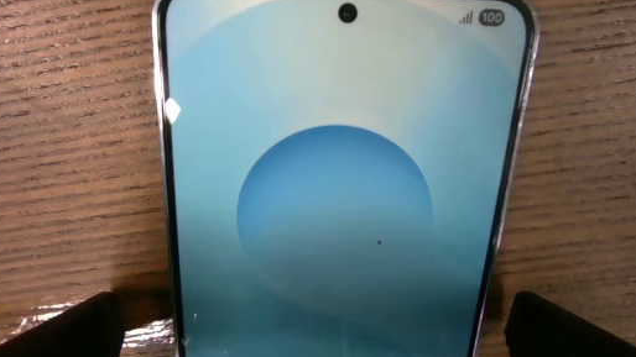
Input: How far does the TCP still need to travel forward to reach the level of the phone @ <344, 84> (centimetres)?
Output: 0.7 centimetres
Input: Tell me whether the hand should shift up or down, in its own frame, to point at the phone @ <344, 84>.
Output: up
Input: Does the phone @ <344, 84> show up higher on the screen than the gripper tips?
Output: yes
